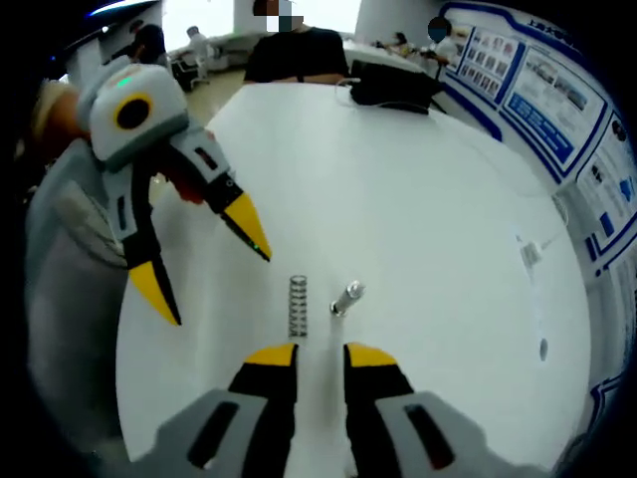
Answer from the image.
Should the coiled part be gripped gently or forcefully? Gently
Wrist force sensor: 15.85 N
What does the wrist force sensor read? 15.85 N
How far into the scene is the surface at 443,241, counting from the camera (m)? 0.230 meters
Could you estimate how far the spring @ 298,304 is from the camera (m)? 0.173 meters
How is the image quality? The image is a bit soft, with fisheye distortion and dark corners.
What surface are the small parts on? They are on a plain white tabletop.
